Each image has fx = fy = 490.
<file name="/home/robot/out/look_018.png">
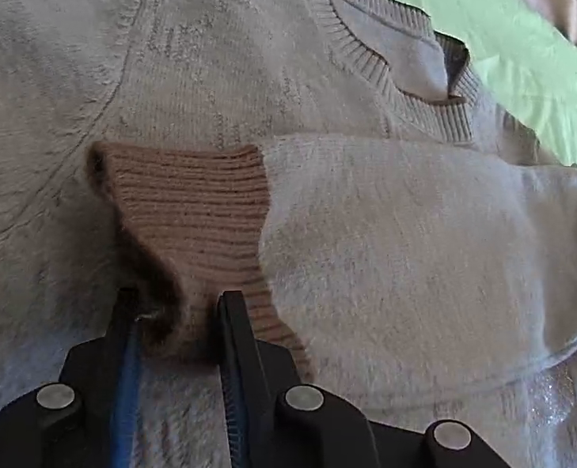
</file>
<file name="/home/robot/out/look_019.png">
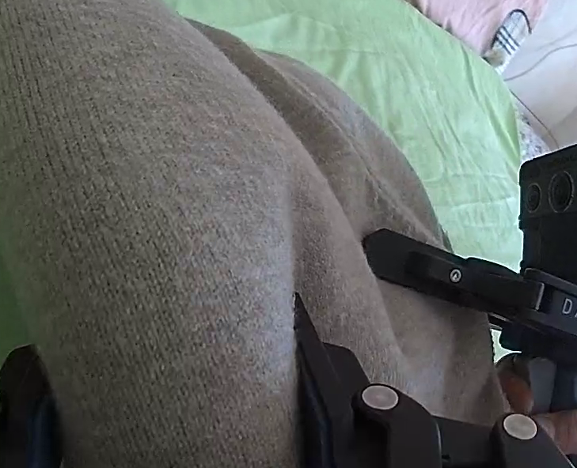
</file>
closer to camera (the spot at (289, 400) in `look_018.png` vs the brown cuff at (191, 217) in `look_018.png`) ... The spot at (289, 400) in `look_018.png`
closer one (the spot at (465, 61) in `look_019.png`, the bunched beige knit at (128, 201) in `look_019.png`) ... The bunched beige knit at (128, 201) in `look_019.png`
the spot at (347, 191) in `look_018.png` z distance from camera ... 19 centimetres
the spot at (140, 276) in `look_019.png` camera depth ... 8 centimetres
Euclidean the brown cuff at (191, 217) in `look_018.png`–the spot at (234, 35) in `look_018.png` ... 10 centimetres
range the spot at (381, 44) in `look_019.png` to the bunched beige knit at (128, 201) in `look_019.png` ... 53 centimetres
